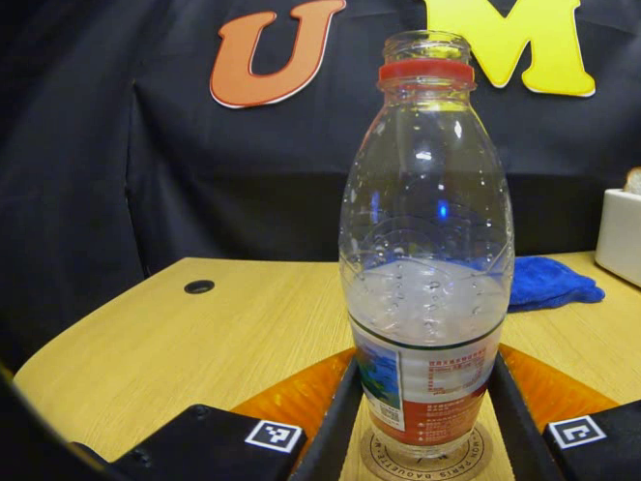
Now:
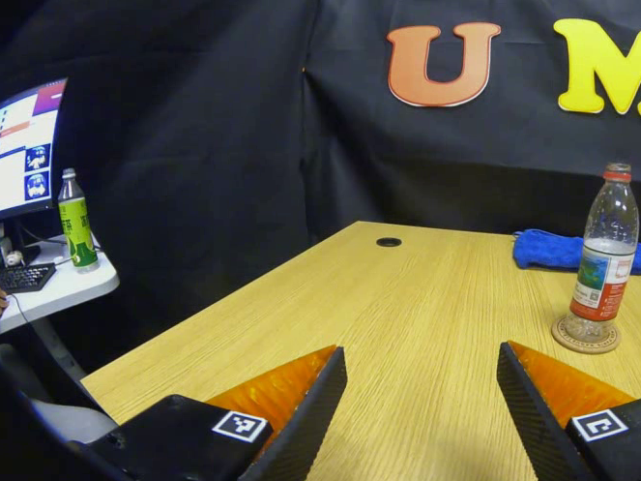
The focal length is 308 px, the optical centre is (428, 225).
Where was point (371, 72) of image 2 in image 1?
[195, 74]
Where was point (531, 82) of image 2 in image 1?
[377, 60]
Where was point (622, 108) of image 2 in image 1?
[499, 80]
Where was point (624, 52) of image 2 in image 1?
[502, 12]
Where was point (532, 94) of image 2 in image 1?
[378, 74]
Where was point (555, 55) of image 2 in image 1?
[410, 24]
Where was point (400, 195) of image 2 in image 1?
[226, 222]
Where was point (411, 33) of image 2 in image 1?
[244, 23]
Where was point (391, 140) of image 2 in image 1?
[208, 154]
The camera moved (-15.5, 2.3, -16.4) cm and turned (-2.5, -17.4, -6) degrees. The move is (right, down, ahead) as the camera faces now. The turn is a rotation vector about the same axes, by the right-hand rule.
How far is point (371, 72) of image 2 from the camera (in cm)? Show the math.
Same point in image 1: (195, 74)
Lens distortion: too large to triangulate
Depth ≈ 71.9 cm
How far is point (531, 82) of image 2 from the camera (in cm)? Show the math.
Same point in image 1: (377, 60)
Lens distortion: too large to triangulate
Depth ≈ 61.4 cm
